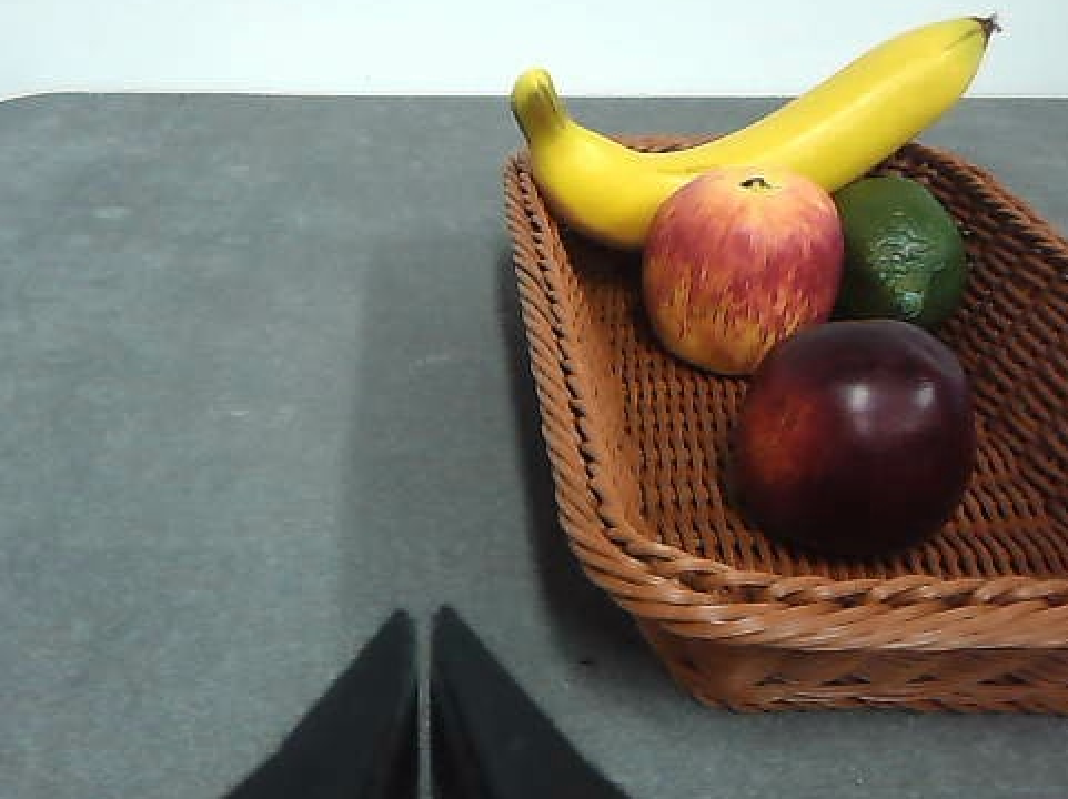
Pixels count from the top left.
Query: With col = int(2 * x / width), which index would the red-yellow apple get, column 1 or column 0?
Result: column 1
Query: Would the red-yellow apple survive a crop that discards the right half of the image?
Result: no
Query: Which wording, closer to or farther from, turns 'the plum is ___ the lens than the banana' into an incorrect statement?
Result: farther from
